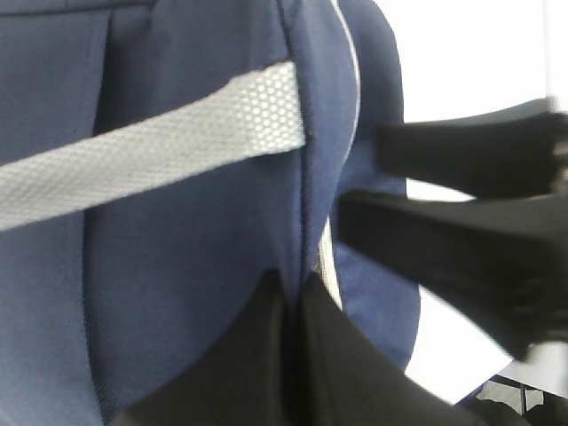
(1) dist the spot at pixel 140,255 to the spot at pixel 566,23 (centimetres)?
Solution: Approximately 80.3 cm
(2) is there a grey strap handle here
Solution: Yep
